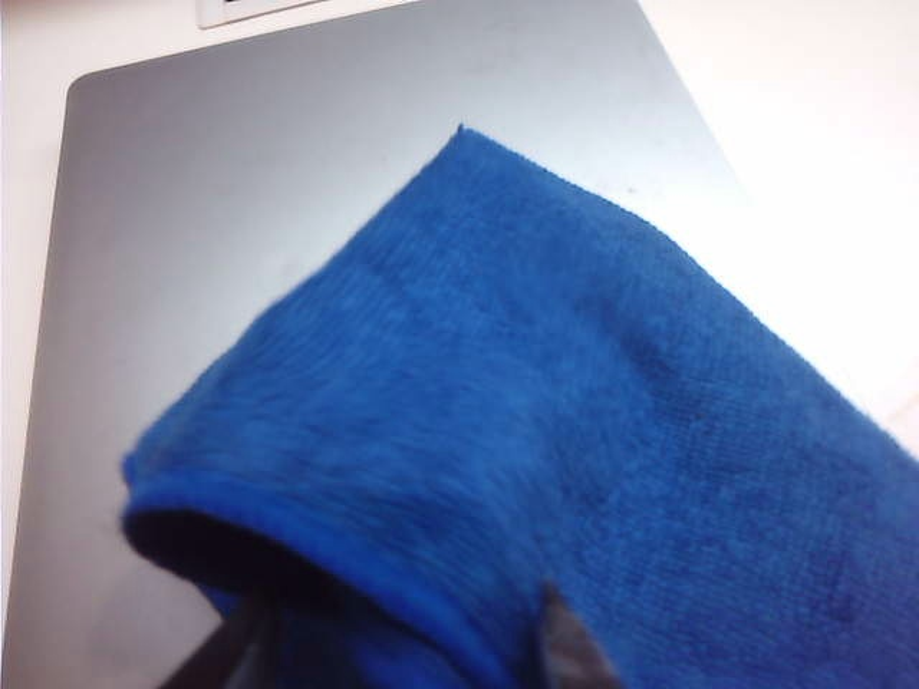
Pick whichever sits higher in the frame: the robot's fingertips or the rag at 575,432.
the rag at 575,432

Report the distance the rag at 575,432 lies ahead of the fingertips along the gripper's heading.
~6.0 cm

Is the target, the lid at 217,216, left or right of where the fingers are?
left

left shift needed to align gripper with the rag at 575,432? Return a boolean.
false

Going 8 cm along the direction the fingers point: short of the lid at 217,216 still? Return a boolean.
true

